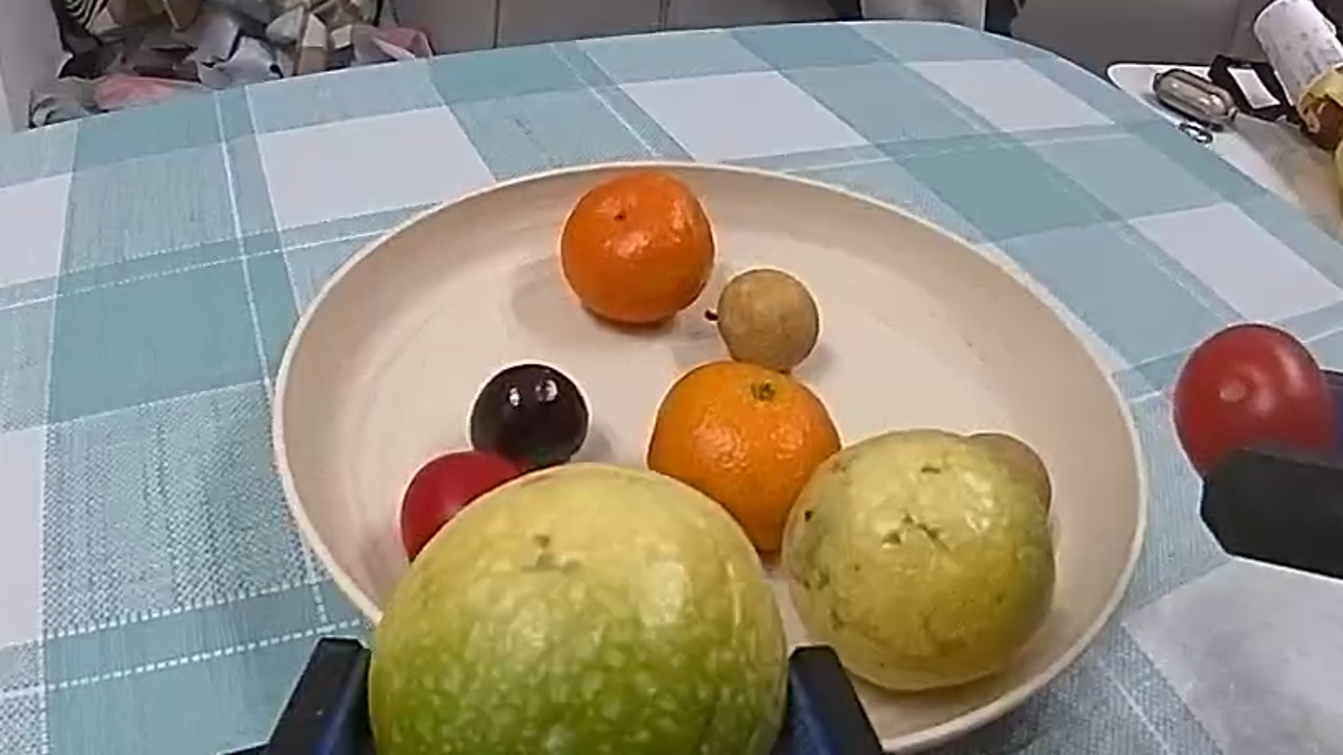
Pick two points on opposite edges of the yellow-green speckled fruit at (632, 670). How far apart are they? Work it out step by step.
True size ≈ 4.4 cm
Opposite edges: (371, 717), (784, 644)
Size in pixels = √((784 − 371)² + (717 − 644)²) = 419 px
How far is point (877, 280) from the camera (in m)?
0.286
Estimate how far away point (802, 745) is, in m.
0.104
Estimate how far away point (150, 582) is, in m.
0.205
